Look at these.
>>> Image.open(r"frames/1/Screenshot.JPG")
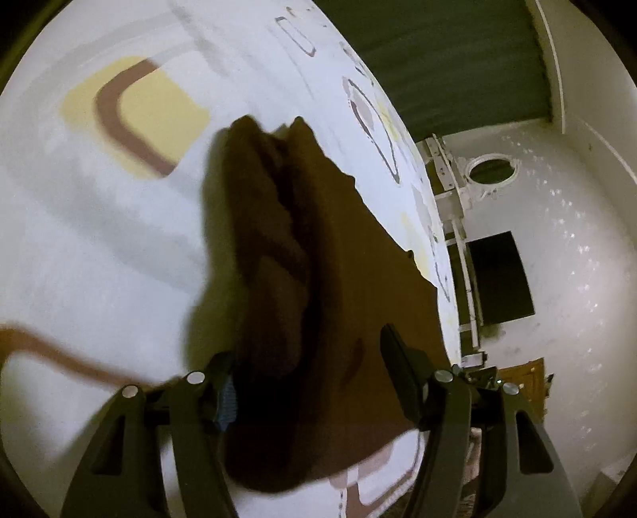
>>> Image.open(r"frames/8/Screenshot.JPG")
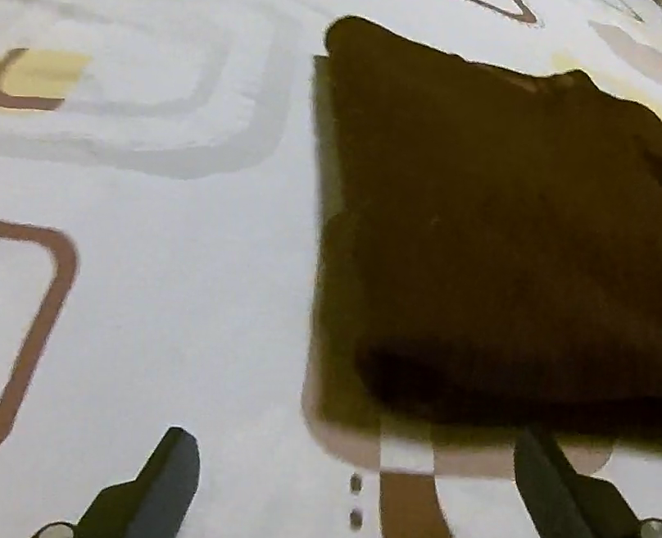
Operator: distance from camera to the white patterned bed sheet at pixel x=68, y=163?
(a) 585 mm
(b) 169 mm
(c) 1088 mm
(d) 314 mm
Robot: (b) 169 mm
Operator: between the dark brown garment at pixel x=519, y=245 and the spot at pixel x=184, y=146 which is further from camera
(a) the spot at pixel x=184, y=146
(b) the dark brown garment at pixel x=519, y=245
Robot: (a) the spot at pixel x=184, y=146
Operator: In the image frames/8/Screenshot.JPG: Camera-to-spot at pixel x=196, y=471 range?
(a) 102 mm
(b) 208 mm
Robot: (a) 102 mm
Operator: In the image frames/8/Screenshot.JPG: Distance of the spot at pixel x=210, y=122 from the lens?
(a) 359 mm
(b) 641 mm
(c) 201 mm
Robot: (c) 201 mm
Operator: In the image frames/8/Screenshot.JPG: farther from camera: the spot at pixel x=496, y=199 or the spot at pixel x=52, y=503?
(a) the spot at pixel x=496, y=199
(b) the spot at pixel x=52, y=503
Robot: (a) the spot at pixel x=496, y=199
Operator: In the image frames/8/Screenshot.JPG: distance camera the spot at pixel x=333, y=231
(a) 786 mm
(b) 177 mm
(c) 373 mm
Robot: (b) 177 mm
